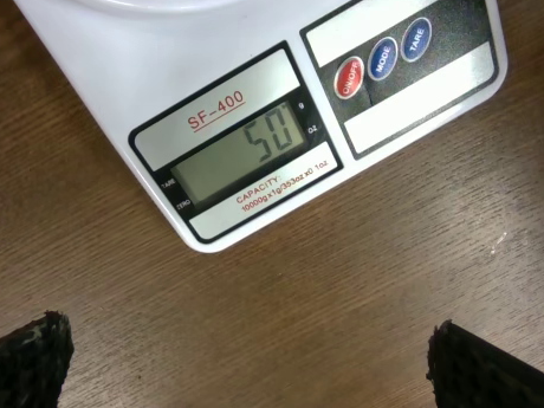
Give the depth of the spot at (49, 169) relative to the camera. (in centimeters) Estimated at 16.0 cm.
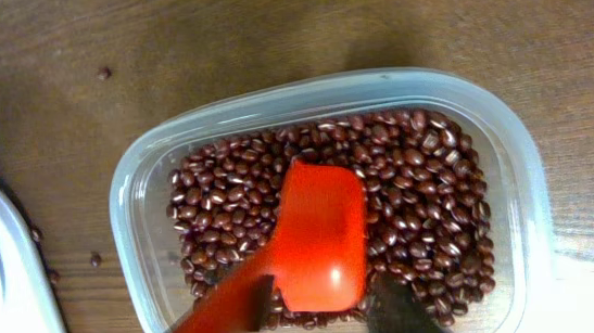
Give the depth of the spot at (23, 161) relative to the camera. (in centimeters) Estimated at 25.6 cm.
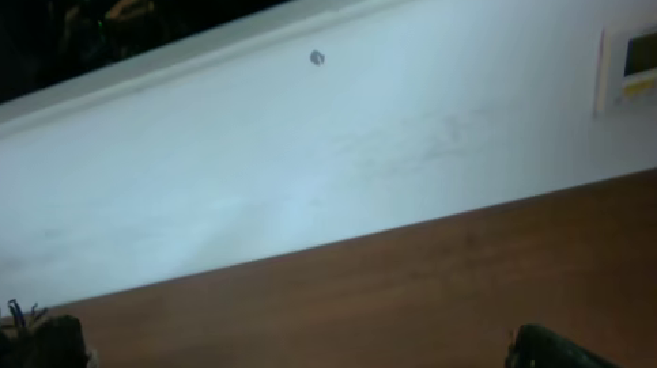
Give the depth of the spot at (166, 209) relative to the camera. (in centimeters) Estimated at 70.2 cm.
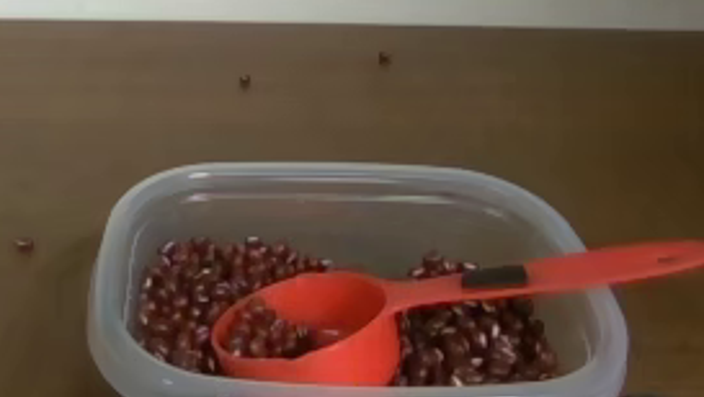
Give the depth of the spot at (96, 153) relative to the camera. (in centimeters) Estimated at 44.4 cm.
